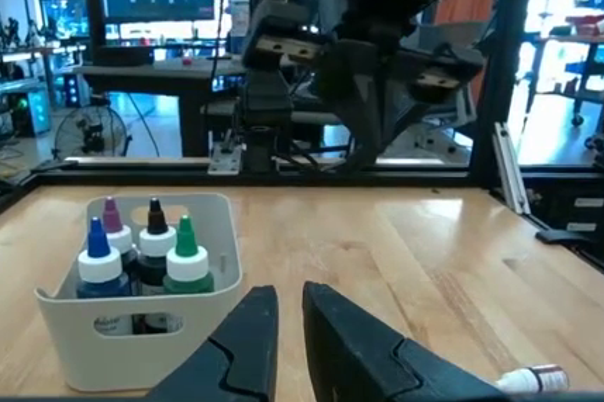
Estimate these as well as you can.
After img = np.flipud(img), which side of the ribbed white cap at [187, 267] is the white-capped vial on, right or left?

right

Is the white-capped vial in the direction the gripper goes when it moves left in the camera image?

no

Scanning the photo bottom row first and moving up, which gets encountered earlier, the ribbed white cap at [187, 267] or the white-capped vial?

the white-capped vial

